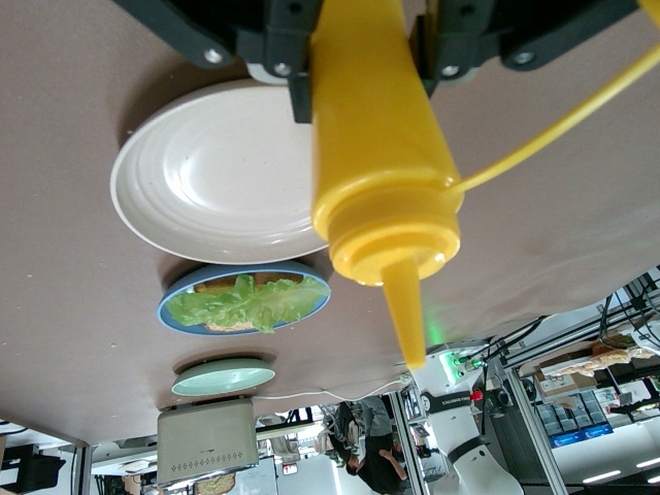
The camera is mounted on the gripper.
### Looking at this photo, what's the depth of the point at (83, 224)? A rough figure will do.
0.31 m

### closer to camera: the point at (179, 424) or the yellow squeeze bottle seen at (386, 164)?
the yellow squeeze bottle seen at (386, 164)

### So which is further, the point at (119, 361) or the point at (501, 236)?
the point at (119, 361)

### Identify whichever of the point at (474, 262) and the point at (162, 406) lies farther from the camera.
the point at (162, 406)

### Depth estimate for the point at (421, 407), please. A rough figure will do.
1.10 m

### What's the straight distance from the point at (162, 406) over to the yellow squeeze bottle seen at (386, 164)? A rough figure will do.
1.10 m

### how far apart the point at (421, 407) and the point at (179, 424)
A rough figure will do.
0.64 m

